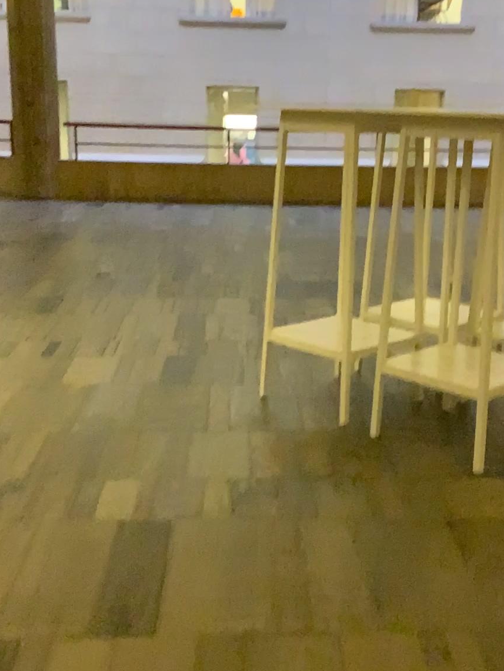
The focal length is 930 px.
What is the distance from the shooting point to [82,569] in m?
2.41

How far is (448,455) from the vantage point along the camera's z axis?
3209 mm

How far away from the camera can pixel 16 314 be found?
4996 millimetres

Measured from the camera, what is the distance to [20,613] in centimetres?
221

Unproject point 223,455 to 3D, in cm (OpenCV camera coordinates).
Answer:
(-10, 40, 317)

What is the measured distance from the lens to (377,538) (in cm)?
258

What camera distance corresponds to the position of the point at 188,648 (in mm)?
2064

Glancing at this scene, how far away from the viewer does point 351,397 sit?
12.4ft

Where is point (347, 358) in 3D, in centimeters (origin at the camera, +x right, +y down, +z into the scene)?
(38, 9, 372)

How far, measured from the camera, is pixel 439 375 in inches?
137

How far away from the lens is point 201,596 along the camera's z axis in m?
2.28

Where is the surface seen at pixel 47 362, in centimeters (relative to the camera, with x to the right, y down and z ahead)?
(-90, 12, 417)
